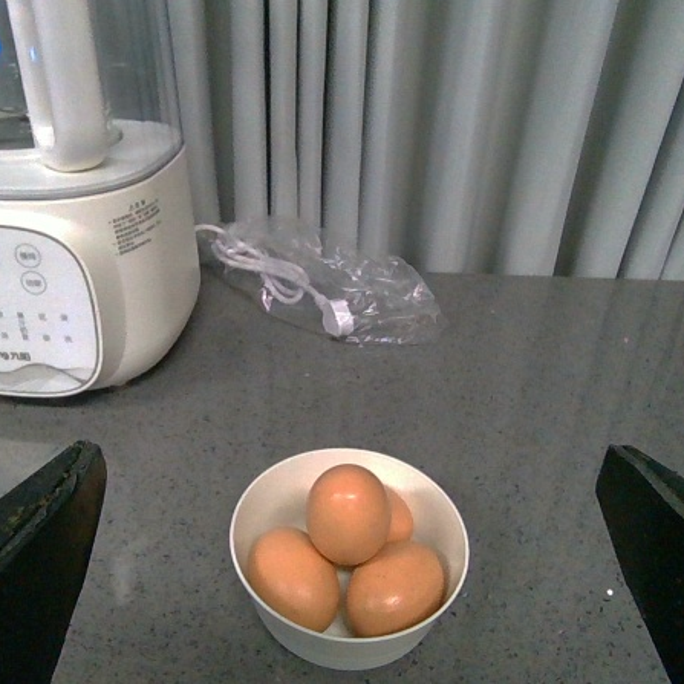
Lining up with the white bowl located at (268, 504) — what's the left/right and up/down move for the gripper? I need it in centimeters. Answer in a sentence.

Jog 2.2 centimeters left and 18.4 centimeters down.

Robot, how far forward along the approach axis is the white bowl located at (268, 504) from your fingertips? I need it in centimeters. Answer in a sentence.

The white bowl located at (268, 504) is 16.6 centimeters ahead.

